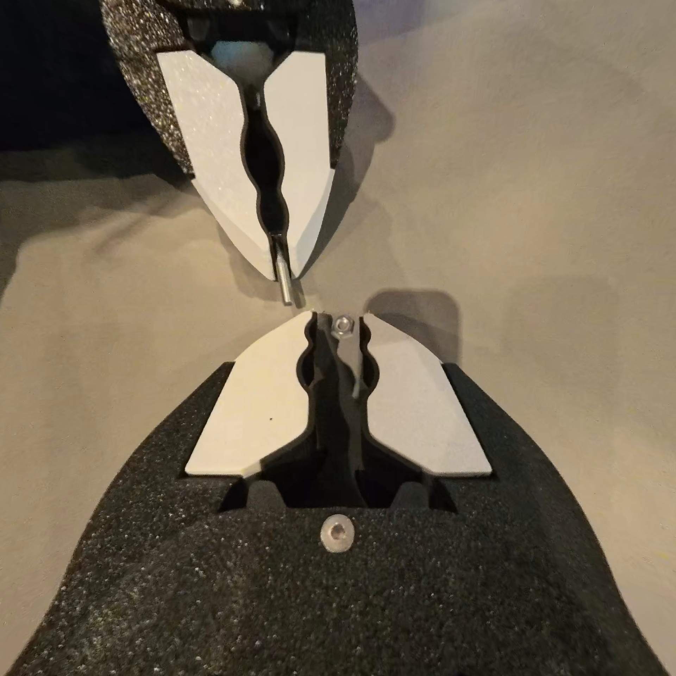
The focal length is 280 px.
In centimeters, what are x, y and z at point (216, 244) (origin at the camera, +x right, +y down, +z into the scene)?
(-7.2, -5.5, 16.7)

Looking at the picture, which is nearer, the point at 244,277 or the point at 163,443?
the point at 163,443

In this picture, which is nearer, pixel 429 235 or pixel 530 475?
pixel 530 475

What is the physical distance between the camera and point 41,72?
0.514ft

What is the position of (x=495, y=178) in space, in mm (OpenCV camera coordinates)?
(97, -98, 175)

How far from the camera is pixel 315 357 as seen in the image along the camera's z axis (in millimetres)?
146

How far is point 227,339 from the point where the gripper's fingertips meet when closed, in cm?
6.0

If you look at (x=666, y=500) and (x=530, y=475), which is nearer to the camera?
(x=530, y=475)

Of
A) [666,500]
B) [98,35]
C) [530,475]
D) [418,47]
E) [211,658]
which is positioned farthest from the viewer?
[418,47]

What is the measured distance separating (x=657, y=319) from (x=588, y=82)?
0.175m

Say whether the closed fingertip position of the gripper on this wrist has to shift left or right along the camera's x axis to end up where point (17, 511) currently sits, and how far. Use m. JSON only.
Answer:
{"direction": "left", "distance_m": 0.145}

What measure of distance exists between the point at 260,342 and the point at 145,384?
8.3 cm

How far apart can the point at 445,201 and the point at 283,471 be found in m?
0.173

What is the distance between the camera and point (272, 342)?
0.340ft

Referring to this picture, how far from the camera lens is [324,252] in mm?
164

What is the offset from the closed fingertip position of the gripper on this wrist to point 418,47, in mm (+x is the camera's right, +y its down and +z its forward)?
(60, -208, 70)

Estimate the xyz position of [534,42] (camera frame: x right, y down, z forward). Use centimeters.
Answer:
(14.5, -21.8, 20.9)

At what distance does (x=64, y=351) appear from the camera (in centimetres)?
15.0

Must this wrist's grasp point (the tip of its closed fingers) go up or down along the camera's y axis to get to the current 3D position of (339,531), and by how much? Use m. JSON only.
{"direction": "down", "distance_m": 0.045}

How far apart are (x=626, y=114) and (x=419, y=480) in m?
0.276

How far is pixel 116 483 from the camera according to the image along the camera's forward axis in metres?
0.060

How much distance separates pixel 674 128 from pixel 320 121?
23.3 cm

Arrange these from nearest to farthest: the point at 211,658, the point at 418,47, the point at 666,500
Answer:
1. the point at 211,658
2. the point at 666,500
3. the point at 418,47

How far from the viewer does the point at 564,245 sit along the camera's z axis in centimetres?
15.9

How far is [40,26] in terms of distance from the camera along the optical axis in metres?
0.143

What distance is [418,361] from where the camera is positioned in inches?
3.72

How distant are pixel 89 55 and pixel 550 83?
28.7 cm
